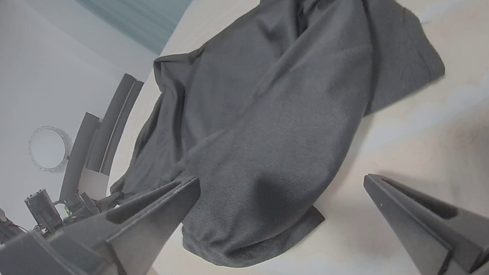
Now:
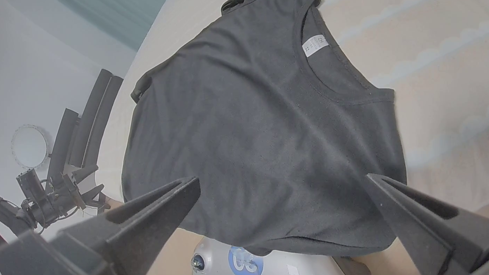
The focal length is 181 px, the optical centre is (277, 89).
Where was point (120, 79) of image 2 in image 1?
[141, 84]
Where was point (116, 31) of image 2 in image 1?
[140, 35]
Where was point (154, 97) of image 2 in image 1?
[165, 124]
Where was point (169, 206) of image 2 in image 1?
on the gripper
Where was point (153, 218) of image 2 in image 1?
on the gripper
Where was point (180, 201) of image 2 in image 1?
on the gripper
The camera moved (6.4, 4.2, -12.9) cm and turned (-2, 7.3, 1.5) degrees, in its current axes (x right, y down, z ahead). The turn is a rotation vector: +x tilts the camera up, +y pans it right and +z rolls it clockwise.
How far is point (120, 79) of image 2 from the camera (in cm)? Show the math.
Match in image 1: (141, 84)
Lens distortion: too large to triangulate
Depth by eye: about 186.5 cm
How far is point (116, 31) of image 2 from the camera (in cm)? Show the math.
Match in image 1: (140, 35)
Lens distortion: too large to triangulate
Depth by eye: about 182.0 cm
